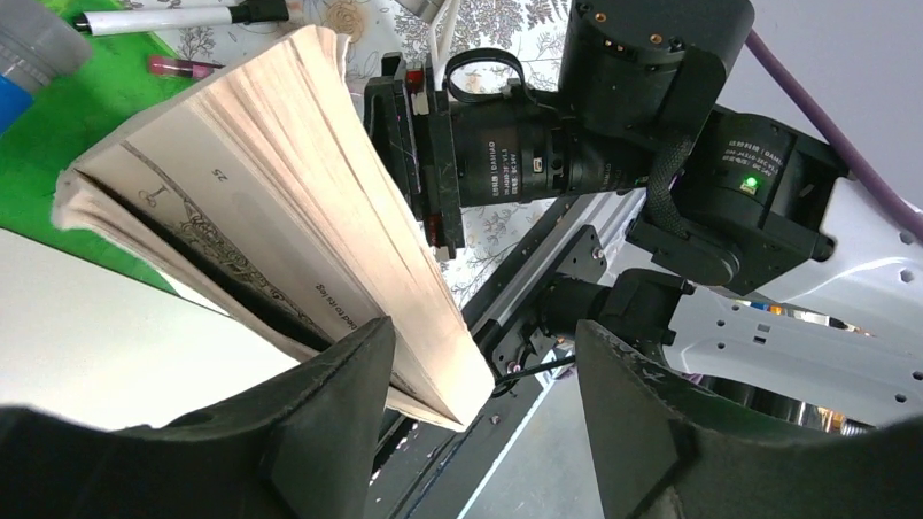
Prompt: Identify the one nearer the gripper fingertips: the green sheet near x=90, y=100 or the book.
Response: book

